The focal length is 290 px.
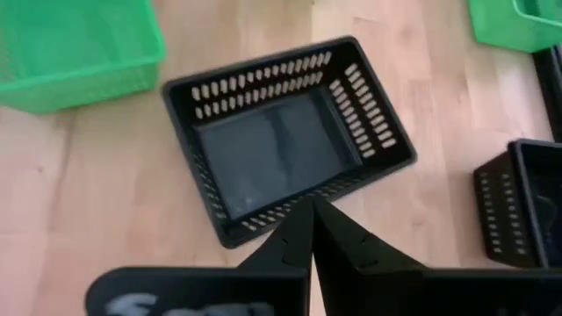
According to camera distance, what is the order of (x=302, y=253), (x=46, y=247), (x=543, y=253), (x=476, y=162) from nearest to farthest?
(x=302, y=253)
(x=46, y=247)
(x=543, y=253)
(x=476, y=162)

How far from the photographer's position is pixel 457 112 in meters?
0.301

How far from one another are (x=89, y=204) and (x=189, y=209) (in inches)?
2.60

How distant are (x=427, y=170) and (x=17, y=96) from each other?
1.029 feet

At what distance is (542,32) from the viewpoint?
0.311m

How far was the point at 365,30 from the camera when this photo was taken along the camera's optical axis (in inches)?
11.75

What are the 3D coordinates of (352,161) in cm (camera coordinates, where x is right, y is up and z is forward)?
(6.2, -0.2, 25.1)

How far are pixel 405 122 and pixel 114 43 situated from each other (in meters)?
0.267

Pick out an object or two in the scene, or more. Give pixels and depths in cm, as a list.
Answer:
- black basket (290,150): 24.0 cm

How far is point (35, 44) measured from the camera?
21.1 centimetres

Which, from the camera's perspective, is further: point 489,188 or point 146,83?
point 489,188

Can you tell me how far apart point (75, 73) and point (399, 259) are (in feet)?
0.619

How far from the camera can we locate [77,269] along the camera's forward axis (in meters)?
0.181

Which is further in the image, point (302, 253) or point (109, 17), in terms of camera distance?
point (109, 17)

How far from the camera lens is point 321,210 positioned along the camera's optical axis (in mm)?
92

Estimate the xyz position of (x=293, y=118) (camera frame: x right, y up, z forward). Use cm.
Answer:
(1.0, 3.5, 24.8)

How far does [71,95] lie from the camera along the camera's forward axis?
182mm

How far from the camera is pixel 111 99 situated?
0.215 metres
